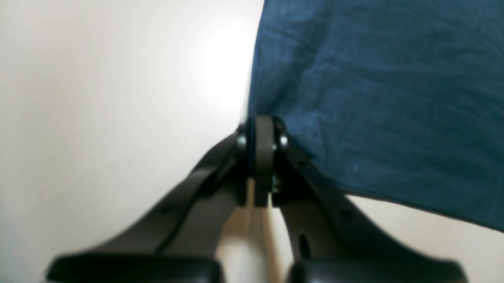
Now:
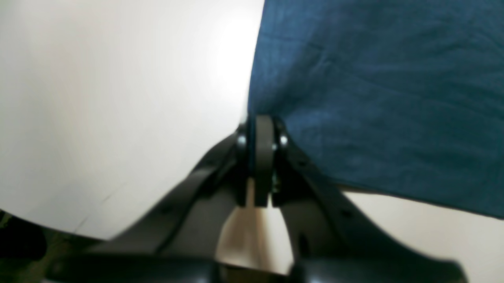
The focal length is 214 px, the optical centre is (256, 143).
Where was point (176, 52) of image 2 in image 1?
[135, 83]
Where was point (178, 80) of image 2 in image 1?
[135, 118]
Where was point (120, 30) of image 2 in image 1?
[66, 53]
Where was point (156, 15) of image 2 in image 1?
[113, 36]
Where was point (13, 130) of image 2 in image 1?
out of view
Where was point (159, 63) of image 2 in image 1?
[112, 96]
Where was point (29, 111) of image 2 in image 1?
out of view
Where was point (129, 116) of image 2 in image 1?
[69, 165]
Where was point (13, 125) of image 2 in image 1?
out of view
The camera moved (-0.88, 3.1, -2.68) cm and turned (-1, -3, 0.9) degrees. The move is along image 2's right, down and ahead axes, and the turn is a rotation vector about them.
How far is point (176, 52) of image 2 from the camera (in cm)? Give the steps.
Match in image 1: (135, 83)
Lens distortion: small
Without the rotation = (135, 83) rotated by (1, 3, -0.9) degrees = (148, 82)
Disparity in y = 82 - 52 = 30 px
Pixels from centre = 82 - 143 = -61 px
Depth = (focal length * move down - pixels from centre * move ahead) / disparity = (214 * 3.1 - (-61) * (-2.68)) / 30 = (663.4 - 163.48) / 30 = 499.92 / 30 = 16.7 cm
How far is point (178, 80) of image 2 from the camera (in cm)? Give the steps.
Match in image 1: (135, 118)
Lens distortion: small
Without the rotation = (135, 118) rotated by (1, 3, -0.9) degrees = (149, 117)
Disparity in y = 117 - 80 = 37 px
Pixels from centre = 117 - 143 = -26 px
Depth = (focal length * move down - pixels from centre * move ahead) / disparity = (214 * 3.1 - (-26) * (-2.68)) / 37 = (663.4 - 69.68) / 37 = 593.72 / 37 = 16.0 cm
